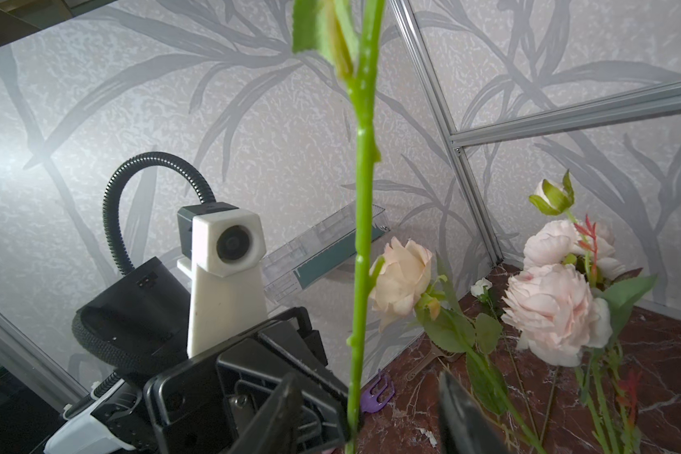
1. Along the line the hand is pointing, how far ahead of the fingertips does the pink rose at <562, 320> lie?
8.5cm from the fingertips.
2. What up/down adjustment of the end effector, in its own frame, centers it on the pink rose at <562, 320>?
The up/down move of the end effector in its own frame that lines it up with the pink rose at <562, 320> is 5.7cm down.
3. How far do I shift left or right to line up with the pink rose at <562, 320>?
14.3cm to the right to line up with the pink rose at <562, 320>.
